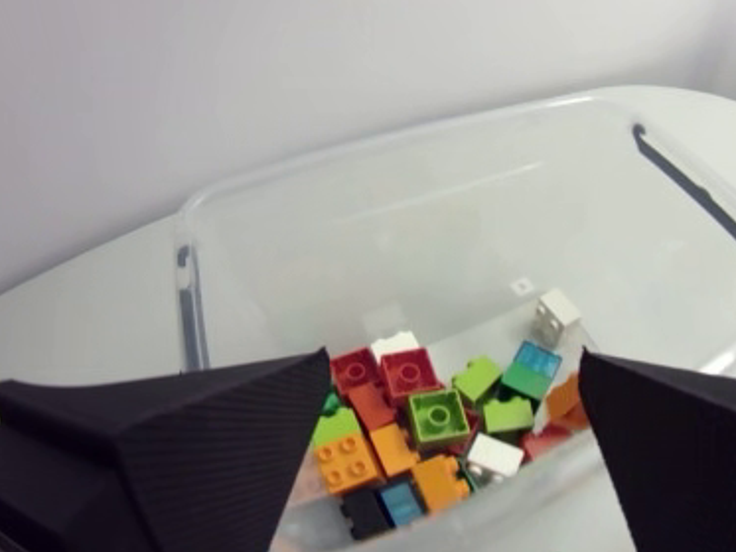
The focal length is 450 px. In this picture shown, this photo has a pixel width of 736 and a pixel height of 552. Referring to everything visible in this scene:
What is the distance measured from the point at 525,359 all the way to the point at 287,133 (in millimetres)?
367

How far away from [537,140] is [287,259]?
168 millimetres

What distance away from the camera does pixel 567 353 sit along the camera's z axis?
32.5 centimetres

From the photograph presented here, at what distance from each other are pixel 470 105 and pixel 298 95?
0.797 feet

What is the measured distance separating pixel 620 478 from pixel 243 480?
0.075m

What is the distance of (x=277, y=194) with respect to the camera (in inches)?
8.86

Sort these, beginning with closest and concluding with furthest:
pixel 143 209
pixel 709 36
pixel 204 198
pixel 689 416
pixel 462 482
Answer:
1. pixel 689 416
2. pixel 204 198
3. pixel 462 482
4. pixel 143 209
5. pixel 709 36

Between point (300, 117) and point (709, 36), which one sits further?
point (709, 36)

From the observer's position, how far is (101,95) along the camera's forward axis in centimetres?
37.4

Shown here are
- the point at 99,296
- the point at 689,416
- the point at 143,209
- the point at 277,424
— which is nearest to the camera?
the point at 689,416

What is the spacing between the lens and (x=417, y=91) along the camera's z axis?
52.3 centimetres

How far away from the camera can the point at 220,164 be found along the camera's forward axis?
1.611 ft

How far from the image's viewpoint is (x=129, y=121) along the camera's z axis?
40.7 centimetres

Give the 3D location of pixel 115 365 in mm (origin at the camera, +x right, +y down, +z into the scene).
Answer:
(-239, 85, 365)

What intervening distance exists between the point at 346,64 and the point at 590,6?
380mm

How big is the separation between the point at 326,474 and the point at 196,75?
0.387 metres

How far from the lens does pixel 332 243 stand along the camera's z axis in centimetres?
25.5

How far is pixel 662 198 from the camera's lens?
234 millimetres

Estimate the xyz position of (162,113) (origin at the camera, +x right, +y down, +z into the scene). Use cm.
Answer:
(-22.5, -16.5, 41.9)

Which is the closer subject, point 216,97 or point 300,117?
point 216,97

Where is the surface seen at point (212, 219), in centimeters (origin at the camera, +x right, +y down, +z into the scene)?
(-8.0, -2.7, 21.8)

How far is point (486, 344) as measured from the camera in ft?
1.117

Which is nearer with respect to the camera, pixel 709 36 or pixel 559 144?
pixel 559 144
